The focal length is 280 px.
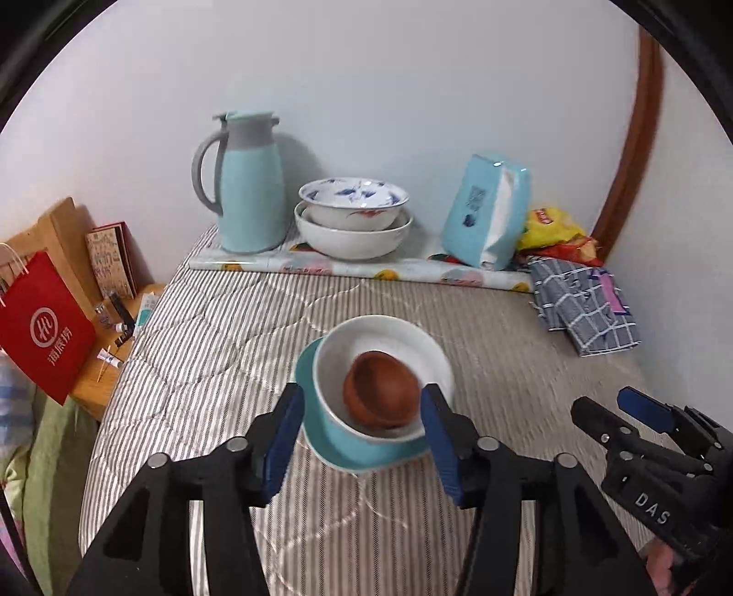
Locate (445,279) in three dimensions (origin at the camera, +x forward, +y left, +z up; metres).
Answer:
(0.436, -0.134, 0.063)

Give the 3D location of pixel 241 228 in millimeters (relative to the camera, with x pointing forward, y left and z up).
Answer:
(419, 200, 151)

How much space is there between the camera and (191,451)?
0.229 metres

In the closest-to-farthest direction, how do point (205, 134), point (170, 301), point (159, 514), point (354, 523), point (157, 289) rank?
point (159, 514)
point (354, 523)
point (170, 301)
point (205, 134)
point (157, 289)

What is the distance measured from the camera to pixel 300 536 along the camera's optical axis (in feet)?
0.628

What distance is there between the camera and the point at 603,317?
393 millimetres

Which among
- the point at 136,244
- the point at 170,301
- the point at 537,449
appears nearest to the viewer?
the point at 537,449

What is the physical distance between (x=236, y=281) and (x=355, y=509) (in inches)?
14.10

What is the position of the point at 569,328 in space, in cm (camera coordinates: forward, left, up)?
(36.1, -33.1, -1.5)

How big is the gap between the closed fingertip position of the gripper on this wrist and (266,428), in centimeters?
5.6

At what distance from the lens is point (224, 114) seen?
298 mm

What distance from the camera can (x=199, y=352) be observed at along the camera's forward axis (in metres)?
0.314

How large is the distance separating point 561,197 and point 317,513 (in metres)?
0.774

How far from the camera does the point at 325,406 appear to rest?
0.207 metres

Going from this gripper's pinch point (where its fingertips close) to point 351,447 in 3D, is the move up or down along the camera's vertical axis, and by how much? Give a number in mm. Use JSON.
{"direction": "down", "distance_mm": 86}

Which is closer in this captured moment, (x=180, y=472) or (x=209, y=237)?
(x=180, y=472)

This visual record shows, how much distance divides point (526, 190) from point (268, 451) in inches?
17.29

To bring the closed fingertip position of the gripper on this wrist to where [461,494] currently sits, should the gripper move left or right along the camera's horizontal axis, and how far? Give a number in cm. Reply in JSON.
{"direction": "right", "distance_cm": 2.7}

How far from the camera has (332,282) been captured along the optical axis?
42.6 centimetres

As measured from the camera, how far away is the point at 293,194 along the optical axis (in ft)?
1.702

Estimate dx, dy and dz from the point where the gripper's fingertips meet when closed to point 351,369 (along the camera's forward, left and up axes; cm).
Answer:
(9.8, 0.9, -0.6)

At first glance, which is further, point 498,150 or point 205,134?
point 498,150

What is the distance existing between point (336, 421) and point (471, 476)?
15.1cm

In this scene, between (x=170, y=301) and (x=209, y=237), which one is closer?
(x=170, y=301)

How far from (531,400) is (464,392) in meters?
0.101

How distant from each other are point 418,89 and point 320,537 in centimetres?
65.3

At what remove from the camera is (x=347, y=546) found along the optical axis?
0.621 ft
